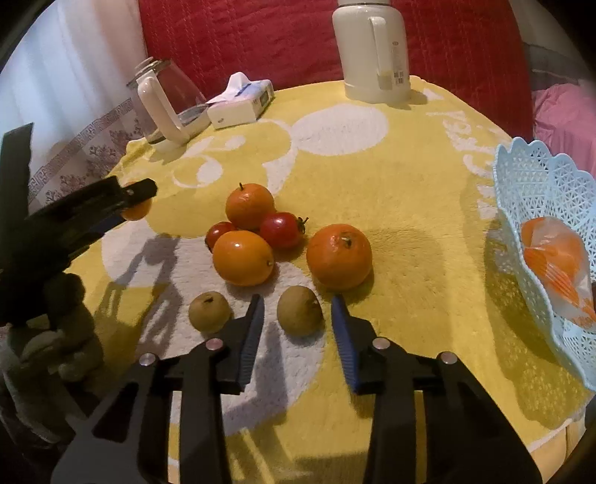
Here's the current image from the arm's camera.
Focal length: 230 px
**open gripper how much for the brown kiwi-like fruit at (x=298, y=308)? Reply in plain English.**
About 2.4 cm.

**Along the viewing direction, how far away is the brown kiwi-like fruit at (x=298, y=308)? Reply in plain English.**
Roughly 11.8 cm from the viewpoint.

